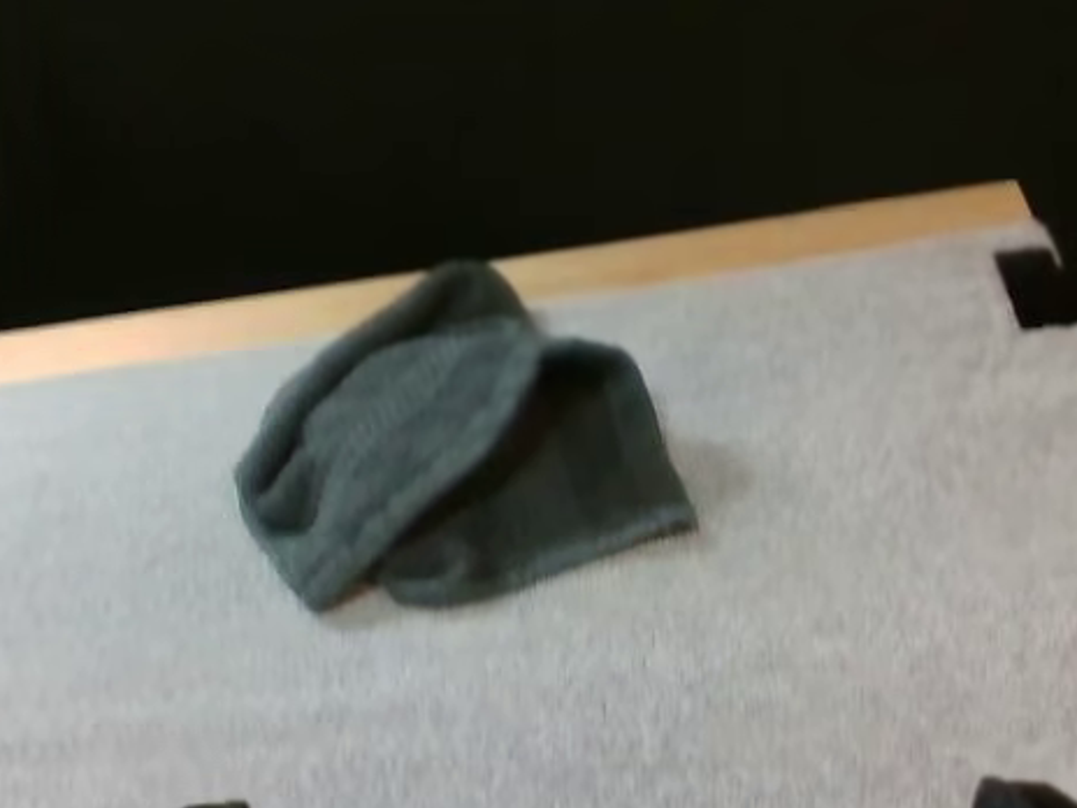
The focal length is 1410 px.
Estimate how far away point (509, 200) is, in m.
1.114
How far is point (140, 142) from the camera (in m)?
1.160
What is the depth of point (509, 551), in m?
0.546
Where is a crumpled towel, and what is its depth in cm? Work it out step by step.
Position in the image: (451, 435)
Edges: (242, 510), (639, 372)
Apparent span = √((639 − 242)² + (510 − 372)²) = 420 px
Real span ≈ 17.4 cm
Depth = focal length × real span ÷ apparent span = 1410 × 17.4 ÷ 420 = 58.4 cm
